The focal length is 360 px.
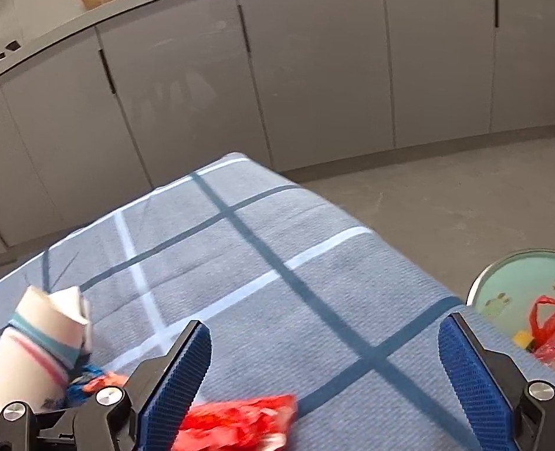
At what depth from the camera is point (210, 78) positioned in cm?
100.8

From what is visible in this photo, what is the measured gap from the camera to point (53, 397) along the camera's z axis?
18.6 centimetres

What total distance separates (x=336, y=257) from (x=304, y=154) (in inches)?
37.43

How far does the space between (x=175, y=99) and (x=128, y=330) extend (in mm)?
921

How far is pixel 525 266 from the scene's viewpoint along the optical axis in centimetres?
35.8

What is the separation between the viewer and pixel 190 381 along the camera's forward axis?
9.8 centimetres

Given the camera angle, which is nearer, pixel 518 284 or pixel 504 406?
pixel 504 406

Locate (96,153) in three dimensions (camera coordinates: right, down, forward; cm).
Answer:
(-61.9, -24.0, 110.8)

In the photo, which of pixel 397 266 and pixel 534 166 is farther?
pixel 534 166

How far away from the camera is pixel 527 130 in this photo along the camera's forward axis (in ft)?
3.874

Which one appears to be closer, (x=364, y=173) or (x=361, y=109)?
(x=361, y=109)

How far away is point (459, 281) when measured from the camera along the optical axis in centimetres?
81.8

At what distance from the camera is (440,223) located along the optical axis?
99.2 centimetres

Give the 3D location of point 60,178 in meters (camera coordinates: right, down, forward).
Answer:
(-0.792, -0.167, 1.142)

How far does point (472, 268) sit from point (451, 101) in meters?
0.613

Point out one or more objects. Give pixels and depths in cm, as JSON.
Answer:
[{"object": "crumpled red wrapper", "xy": [235, 433], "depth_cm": 15.3}, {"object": "paper cup", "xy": [36, 356], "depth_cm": 18.3}]

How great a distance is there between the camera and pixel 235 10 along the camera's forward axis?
892 mm

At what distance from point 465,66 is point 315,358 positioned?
118.1 centimetres
